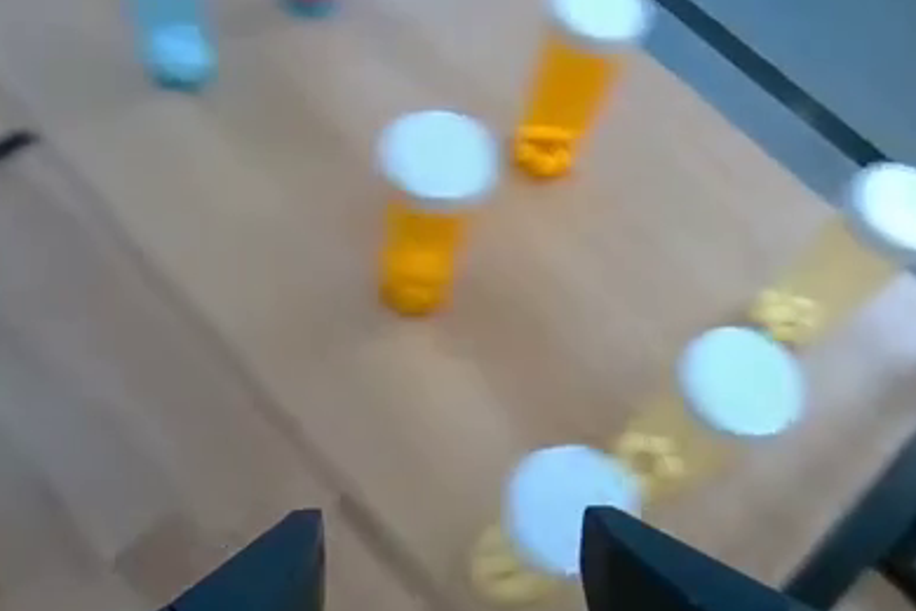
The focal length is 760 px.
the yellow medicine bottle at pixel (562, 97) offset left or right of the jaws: 0.039 metres right
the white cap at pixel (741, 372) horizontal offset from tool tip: 0.066 metres right
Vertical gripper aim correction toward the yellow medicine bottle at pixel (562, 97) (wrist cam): up
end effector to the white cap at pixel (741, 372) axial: 0.063 metres
